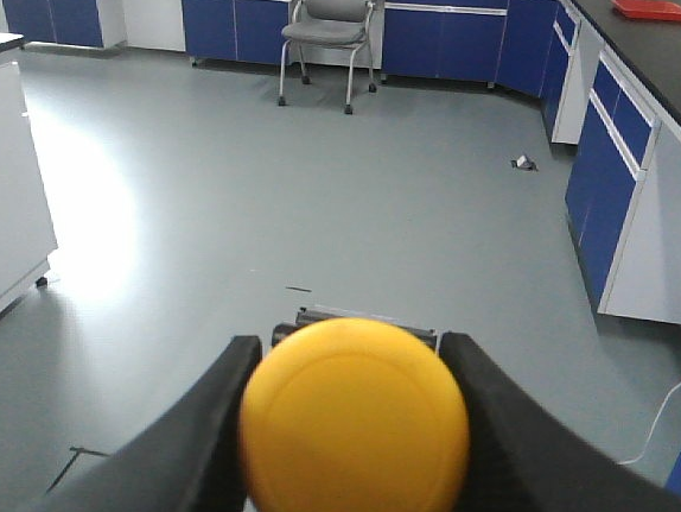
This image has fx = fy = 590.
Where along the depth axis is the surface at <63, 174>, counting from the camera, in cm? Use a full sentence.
The distance from the camera to the surface at <63, 174> is 274.3 centimeters.
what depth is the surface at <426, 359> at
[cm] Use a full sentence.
In this image, the depth of the surface at <426, 359> is roughly 9.7 centimeters.
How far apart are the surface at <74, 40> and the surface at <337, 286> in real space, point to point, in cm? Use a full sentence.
From the surface at <74, 40> to the surface at <337, 286> it is 358.1 centimeters.
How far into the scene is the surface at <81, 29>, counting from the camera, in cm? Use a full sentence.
In camera coordinates, the surface at <81, 29> has a depth of 435.5 centimeters.
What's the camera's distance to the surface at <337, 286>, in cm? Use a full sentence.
The surface at <337, 286> lies at roughly 199.1 centimeters from the camera.
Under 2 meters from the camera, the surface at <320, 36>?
No
